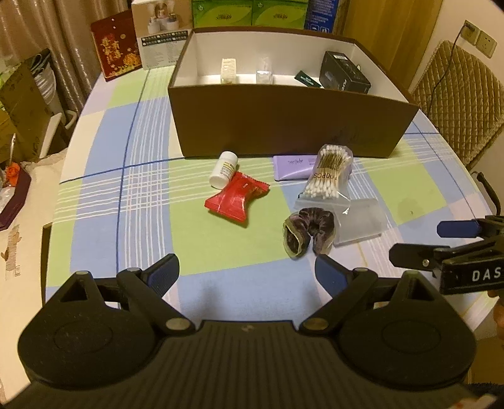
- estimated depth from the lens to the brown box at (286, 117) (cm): 27.5
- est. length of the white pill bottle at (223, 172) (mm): 53
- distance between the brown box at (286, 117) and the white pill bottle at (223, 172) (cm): 10.4
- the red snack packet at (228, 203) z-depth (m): 0.265
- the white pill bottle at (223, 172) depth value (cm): 28.8
